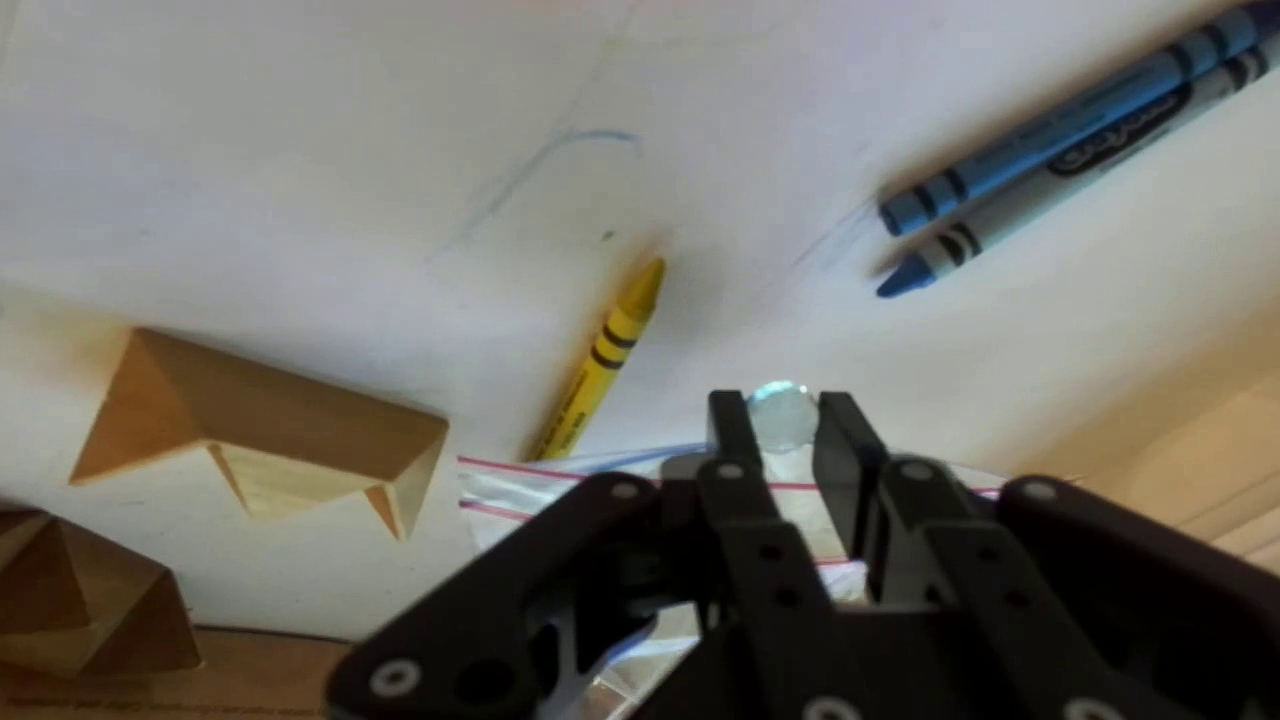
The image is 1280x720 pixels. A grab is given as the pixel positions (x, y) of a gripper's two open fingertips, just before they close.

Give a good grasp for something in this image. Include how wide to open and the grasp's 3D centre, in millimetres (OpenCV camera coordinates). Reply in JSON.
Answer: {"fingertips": [[61, 335], [449, 487]], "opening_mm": 83, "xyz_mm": [-72, 13, 150]}

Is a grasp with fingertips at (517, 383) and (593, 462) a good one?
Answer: No

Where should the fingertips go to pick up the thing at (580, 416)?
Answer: [[544, 354], [647, 365]]

